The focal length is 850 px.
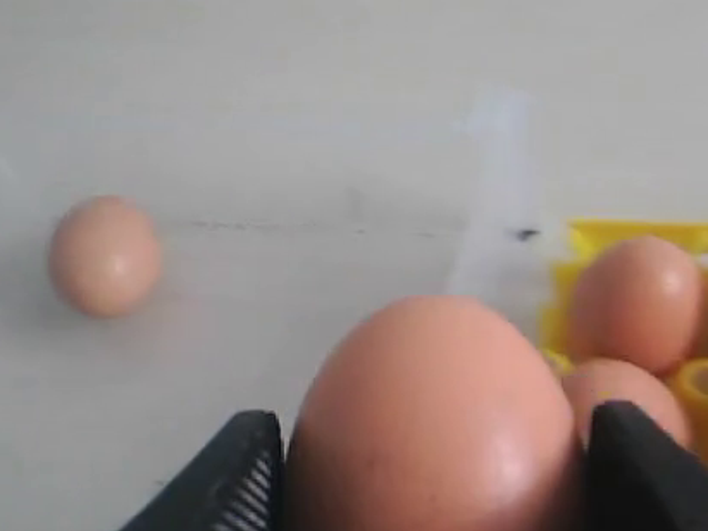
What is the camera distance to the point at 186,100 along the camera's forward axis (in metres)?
0.47

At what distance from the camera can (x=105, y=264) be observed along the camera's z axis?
1.089 ft

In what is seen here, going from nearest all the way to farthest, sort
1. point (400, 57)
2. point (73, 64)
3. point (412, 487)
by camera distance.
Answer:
point (412, 487) → point (400, 57) → point (73, 64)

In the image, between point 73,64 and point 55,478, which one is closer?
point 55,478

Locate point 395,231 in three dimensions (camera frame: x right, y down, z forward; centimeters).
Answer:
(1.8, -1.5, 37.2)

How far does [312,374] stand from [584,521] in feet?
0.75

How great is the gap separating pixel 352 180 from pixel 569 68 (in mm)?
145

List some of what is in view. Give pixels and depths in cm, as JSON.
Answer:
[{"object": "brown egg", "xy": [436, 492], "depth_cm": 9.4}]

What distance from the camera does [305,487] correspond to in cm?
10.4

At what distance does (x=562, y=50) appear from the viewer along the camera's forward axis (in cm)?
43.2

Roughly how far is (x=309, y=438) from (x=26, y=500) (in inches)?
9.96

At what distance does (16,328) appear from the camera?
1.251ft

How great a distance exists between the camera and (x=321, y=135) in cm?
33.4

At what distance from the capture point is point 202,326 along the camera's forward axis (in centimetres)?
35.9

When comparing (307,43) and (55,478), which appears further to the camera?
(307,43)

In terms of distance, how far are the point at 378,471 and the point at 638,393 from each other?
14.4 centimetres

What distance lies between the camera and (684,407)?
239 millimetres

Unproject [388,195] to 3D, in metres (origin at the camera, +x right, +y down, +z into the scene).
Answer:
(0.015, -0.029, 0.357)
